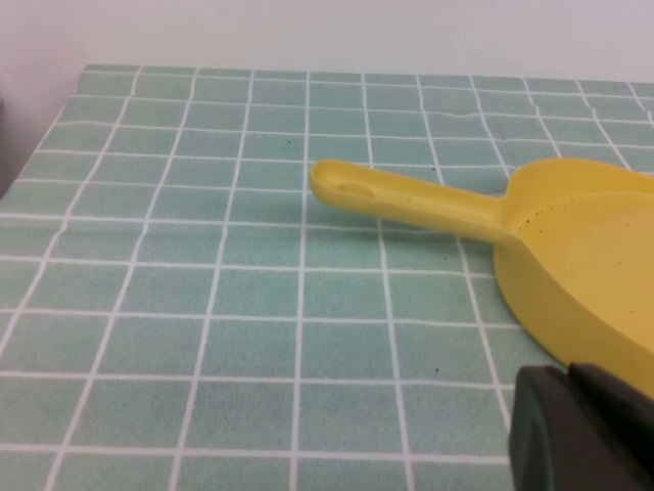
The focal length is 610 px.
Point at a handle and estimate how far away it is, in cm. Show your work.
Position in the image: (348, 186)
Edges: (310, 177), (500, 222)
Apparent span = sqrt((500 - 310)^2 + (222 - 177)^2) = 195 px
Real span: about 10.6 cm
Distance = focal length * real span / apparent span = 610 * 10.6 / 195 = 33.2 cm
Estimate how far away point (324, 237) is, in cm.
41.3
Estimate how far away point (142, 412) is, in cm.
30.2
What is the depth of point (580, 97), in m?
0.59
